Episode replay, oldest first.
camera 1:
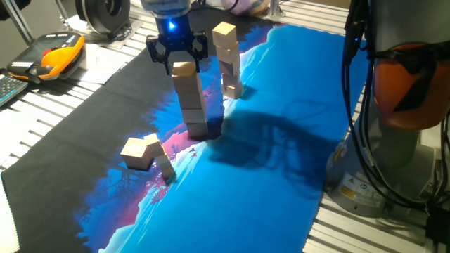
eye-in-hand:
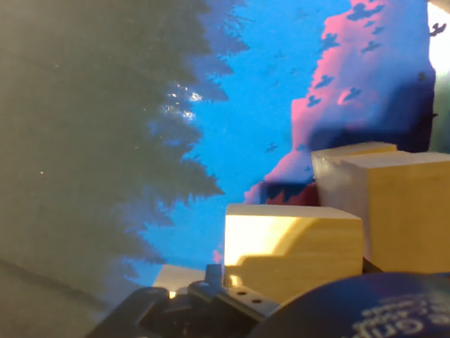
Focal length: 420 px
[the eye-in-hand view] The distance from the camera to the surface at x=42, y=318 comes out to 424 millimeters.
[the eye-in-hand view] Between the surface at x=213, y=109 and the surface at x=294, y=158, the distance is 88 millimeters.
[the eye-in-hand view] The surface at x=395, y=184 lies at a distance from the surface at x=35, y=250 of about 343 millimeters.
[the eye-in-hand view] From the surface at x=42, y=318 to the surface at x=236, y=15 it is 351 millimeters.
